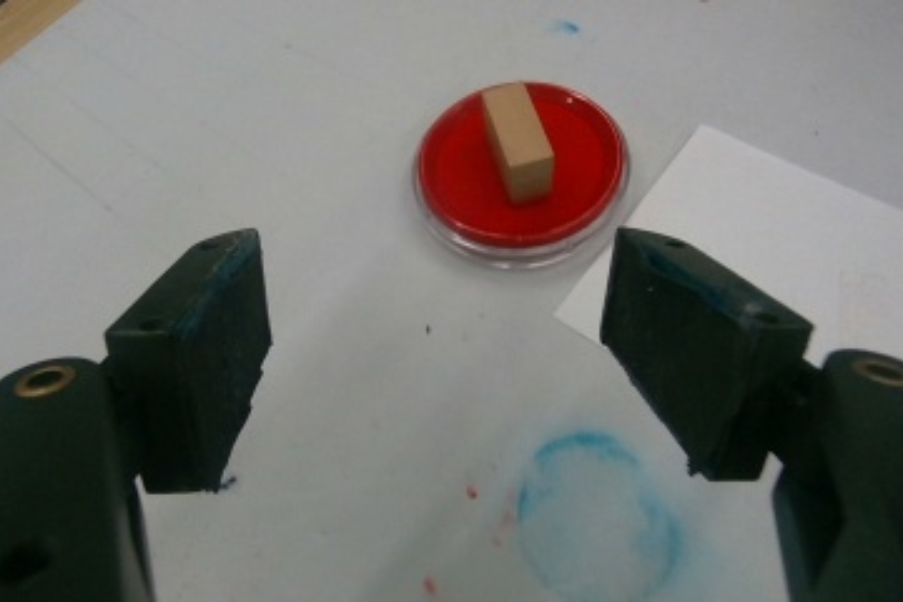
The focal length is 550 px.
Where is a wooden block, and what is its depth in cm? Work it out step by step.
Location: (520, 149)
Edge pixels: (499, 85), (538, 197)
Span in pixels = √((538 - 499)² + (197 - 85)²) = 119 px
True span ≈ 4.1 cm
Depth = focal length × true span / span in pixels = 550 × 4.1 / 119 = 18.9 cm
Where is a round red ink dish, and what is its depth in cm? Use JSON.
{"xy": [525, 234], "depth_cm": 18.9}
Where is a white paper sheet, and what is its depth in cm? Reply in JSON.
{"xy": [836, 252], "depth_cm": 18.1}
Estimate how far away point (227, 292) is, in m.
0.090
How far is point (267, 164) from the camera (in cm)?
24.5
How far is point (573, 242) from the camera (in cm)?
18.9
